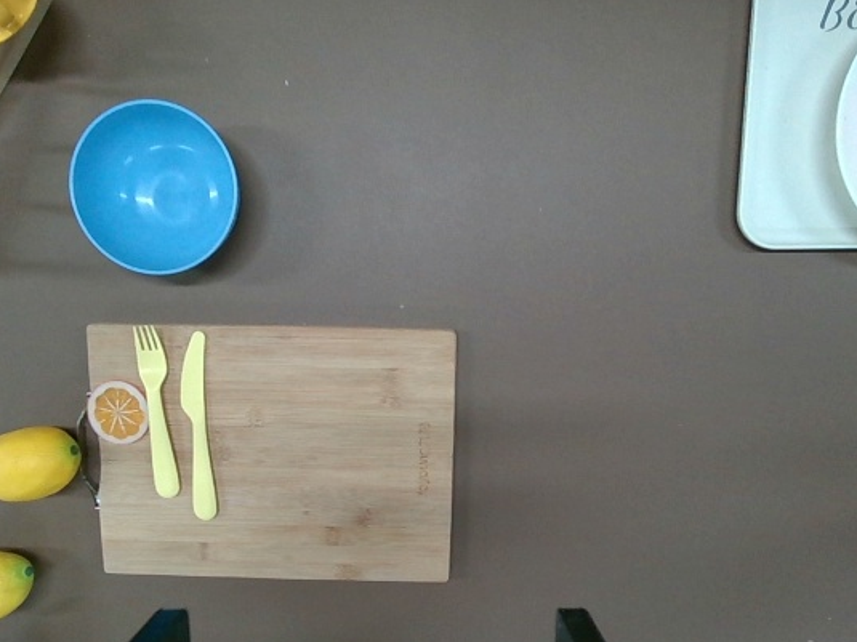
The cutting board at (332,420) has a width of 0.322 meters.
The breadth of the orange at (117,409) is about 0.054 meters.
